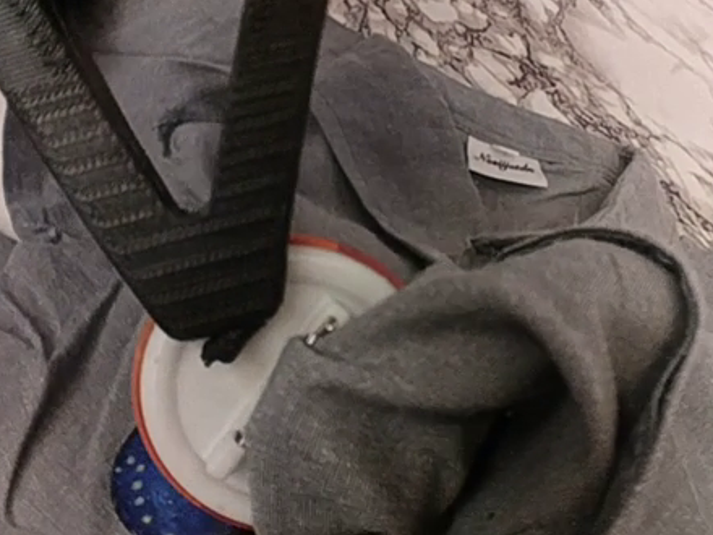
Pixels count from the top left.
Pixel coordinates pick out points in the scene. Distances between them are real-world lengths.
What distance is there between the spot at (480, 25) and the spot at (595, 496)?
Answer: 10.6 in
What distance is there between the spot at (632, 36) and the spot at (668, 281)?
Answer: 11.7 in
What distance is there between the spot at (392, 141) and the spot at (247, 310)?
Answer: 6.0 in
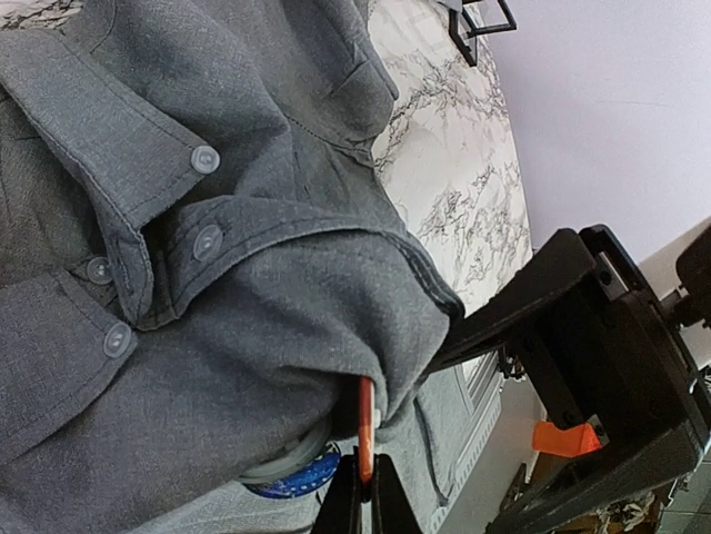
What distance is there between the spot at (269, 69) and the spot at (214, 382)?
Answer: 6.8 in
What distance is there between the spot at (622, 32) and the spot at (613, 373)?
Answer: 25.2 in
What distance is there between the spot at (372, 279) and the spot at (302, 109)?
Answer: 6.2 in
